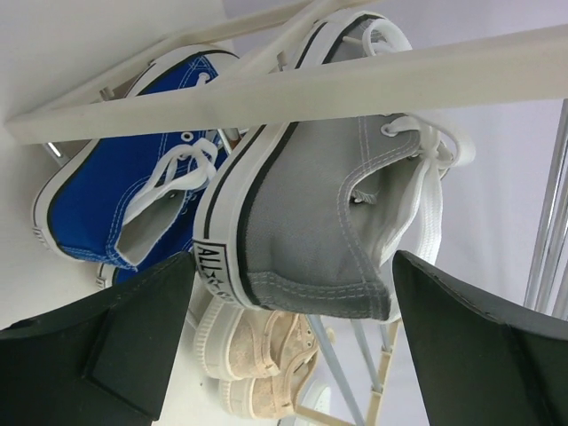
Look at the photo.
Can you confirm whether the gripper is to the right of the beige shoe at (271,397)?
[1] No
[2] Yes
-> 2
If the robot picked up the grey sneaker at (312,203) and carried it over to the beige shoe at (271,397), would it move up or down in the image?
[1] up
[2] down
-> 2
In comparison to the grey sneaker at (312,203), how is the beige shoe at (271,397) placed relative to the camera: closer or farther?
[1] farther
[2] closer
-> 1
